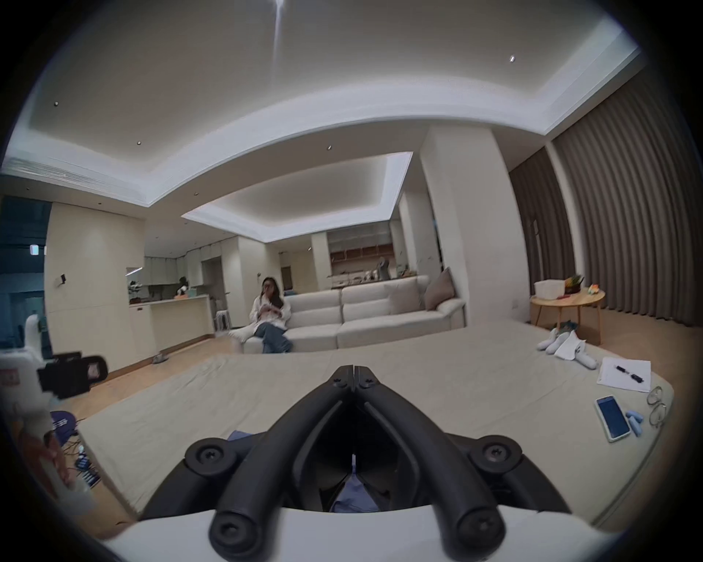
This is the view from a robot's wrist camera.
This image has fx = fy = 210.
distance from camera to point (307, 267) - 7.06 m
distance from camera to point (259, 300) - 2.59 m
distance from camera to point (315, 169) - 3.05 m
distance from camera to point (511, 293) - 1.74 m
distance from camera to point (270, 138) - 1.76 m
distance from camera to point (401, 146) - 2.21 m
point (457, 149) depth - 1.74 m
